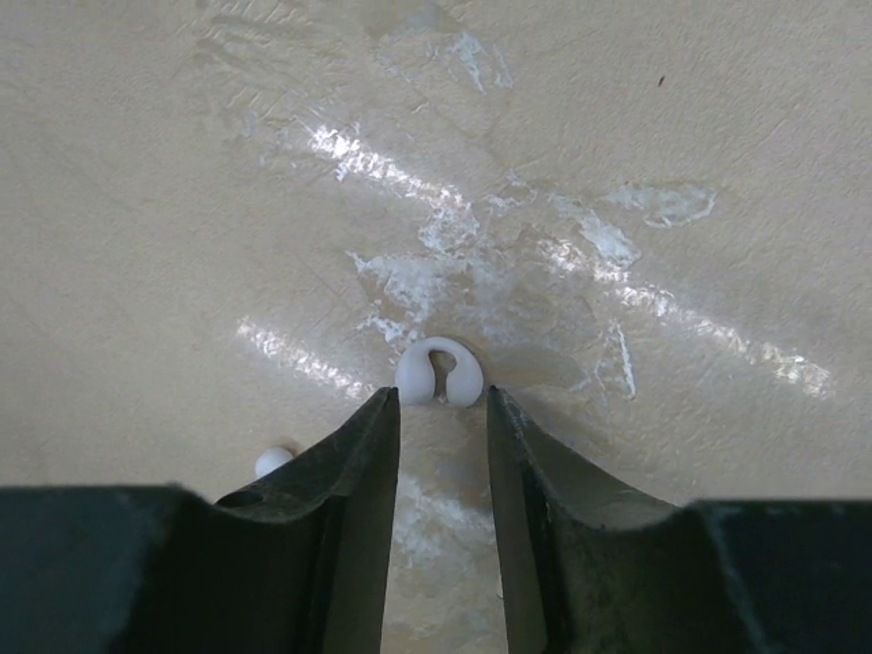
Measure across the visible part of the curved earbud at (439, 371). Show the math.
Physical size ≈ 2.8 cm
Endpoints: (397, 369), (481, 373)
Apparent size = √((481 - 397)² + (373 - 369)²) = 84 px
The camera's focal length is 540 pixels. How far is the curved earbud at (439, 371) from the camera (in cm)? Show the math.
Distance = focal length × physical size / apparent size = 540 × 2.8 / 84 = 18.0 cm
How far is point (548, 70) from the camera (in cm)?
16.9
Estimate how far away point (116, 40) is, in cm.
19.8
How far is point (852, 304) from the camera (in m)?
0.157
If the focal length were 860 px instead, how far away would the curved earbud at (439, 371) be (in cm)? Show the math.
Distance = focal length × physical size / apparent size = 860 × 2.8 / 84 = 28.7 cm
